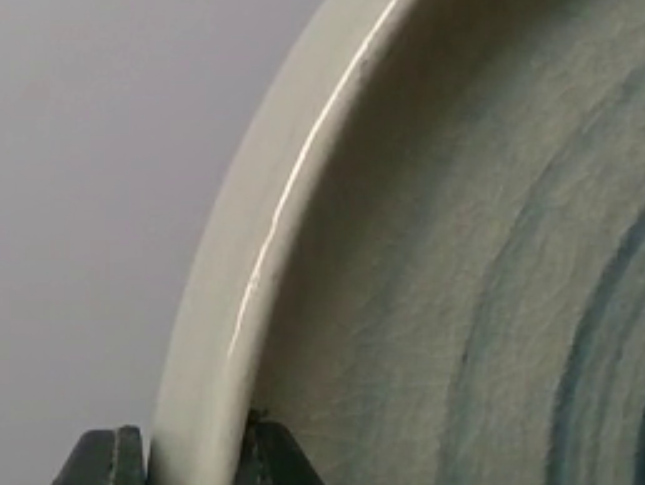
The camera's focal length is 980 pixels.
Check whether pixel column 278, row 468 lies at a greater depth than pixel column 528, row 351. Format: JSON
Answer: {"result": false}
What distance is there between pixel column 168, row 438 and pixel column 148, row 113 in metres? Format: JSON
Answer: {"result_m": 0.38}
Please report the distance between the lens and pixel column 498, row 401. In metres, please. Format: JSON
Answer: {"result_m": 0.11}
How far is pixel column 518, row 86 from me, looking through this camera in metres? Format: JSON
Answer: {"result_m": 0.10}
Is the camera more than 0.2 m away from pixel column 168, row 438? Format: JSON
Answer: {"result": false}
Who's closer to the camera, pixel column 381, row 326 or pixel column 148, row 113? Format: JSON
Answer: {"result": "pixel column 381, row 326"}
